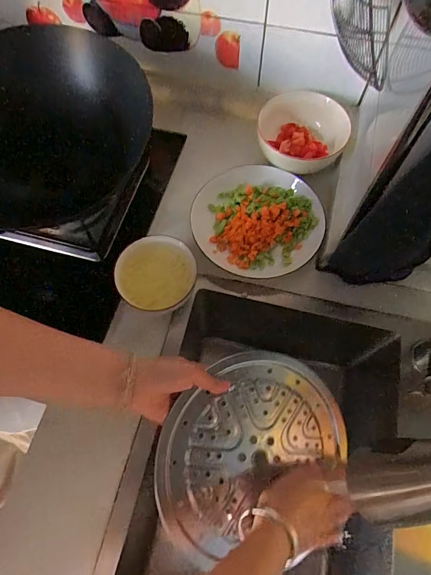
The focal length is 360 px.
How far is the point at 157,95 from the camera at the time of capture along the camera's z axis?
0.759 m

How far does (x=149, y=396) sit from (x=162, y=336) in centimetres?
16.4

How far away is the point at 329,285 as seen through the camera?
54.9cm

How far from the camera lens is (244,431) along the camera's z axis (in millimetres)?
426

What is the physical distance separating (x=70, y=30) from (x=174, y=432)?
23.78 inches

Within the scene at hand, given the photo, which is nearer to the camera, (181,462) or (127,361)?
(127,361)

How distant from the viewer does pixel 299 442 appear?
44.9 cm

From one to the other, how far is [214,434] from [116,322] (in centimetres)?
21.4

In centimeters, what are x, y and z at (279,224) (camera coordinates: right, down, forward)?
(10.2, -9.9, 57.2)

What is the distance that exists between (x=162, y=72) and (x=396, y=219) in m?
0.558

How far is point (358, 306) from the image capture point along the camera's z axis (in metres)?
0.553

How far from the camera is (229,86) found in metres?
0.708

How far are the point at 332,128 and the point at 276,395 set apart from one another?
507 mm

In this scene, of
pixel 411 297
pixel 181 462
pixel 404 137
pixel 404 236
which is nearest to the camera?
pixel 404 137

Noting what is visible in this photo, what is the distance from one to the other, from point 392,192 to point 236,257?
0.782 feet

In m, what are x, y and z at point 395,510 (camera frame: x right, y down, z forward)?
(0.114, 0.140, 0.228)

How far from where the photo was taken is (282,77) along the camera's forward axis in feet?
2.359

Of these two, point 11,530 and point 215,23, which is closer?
point 11,530

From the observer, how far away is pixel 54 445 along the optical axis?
0.469 meters

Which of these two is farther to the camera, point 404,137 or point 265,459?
point 265,459

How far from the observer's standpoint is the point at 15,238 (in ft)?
1.862

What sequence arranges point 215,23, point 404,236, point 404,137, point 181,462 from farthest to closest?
1. point 215,23
2. point 404,236
3. point 181,462
4. point 404,137

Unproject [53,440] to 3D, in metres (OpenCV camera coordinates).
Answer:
(-0.211, 0.199, 0.470)
